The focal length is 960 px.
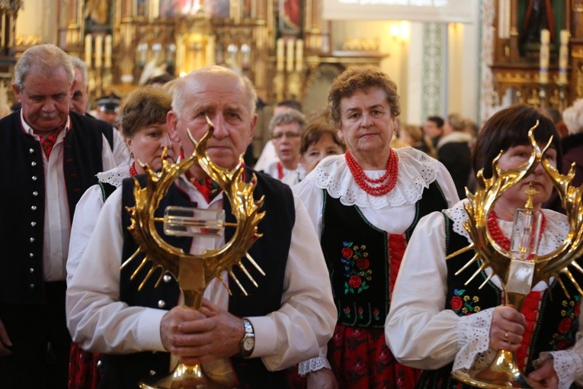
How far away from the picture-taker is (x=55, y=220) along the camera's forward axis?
3.77 metres

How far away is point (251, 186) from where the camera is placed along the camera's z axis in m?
2.34

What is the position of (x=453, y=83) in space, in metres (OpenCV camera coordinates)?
(2.49, -1.71, 14.84)

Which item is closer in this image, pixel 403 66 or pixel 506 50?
pixel 506 50

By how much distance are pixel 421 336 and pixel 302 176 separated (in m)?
2.98

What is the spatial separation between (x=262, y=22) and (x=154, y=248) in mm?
13625

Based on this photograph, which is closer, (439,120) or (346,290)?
(346,290)

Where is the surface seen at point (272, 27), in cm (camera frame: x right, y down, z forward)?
(-31, -275, 1591)

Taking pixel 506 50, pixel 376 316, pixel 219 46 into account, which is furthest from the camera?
pixel 219 46

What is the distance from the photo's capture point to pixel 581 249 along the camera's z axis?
7.82ft

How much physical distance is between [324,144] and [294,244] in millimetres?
1996

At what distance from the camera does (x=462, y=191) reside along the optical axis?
715 cm

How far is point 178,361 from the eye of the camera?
2377mm

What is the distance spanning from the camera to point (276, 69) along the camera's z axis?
15688mm

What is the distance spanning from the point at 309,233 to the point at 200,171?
358 mm

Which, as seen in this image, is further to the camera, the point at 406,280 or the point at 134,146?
the point at 134,146

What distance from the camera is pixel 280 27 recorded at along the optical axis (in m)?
15.9

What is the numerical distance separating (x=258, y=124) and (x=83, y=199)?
779 centimetres

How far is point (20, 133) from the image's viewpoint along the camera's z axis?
12.7 feet

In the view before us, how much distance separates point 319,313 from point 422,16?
28.7 feet

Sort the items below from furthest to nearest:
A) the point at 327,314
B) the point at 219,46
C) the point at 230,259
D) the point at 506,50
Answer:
the point at 219,46 > the point at 506,50 > the point at 327,314 > the point at 230,259

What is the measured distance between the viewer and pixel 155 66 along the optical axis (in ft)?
49.8

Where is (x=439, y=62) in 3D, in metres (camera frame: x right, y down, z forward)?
(2.38, -2.12, 15.52)
